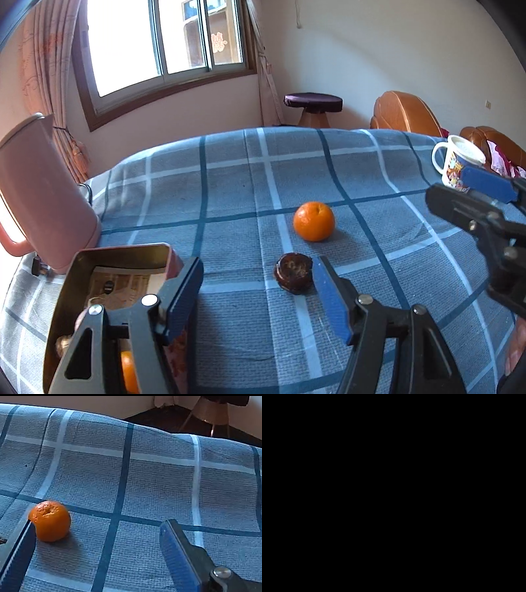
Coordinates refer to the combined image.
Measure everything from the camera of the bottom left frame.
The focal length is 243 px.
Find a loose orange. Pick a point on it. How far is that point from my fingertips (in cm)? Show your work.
Where the fingertips would meet: pixel (97, 527), depth: about 12.9 cm
Loose orange: pixel (50, 520), depth: about 24.3 cm
Ahead = object depth - fingertip depth = 24.3 - 12.9 = 11.4 cm
Right of the fingertips: about -4.8 cm
Down from the fingertips: about 2.5 cm
Distance = sqrt(ahead^2 + right^2 + down^2) = sqrt(11.4^2 + (-4.8)^2 + 2.5^2) = 12.6 cm
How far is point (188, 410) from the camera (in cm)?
230.6
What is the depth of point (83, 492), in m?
0.326
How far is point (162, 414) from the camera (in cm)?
232.5
